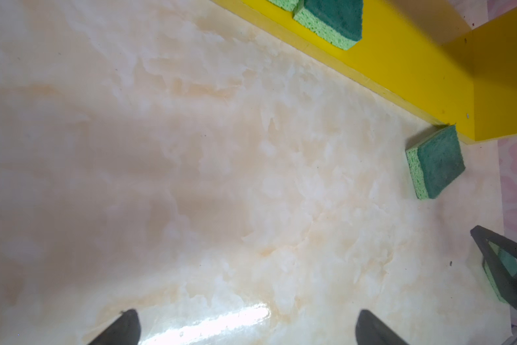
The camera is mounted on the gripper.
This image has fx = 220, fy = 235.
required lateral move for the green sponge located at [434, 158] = right
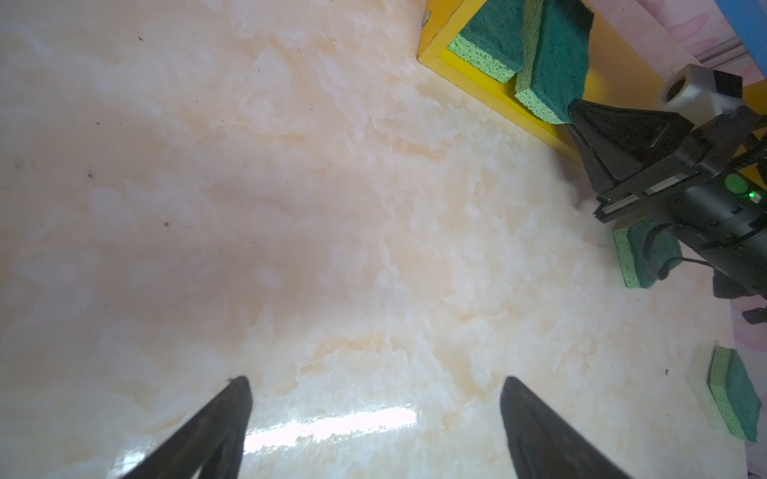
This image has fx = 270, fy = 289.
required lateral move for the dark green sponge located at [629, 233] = right
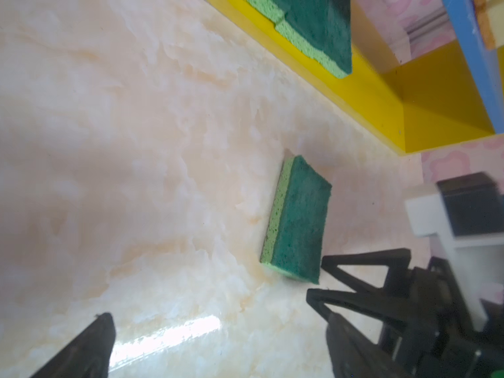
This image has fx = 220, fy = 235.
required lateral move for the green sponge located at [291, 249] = right
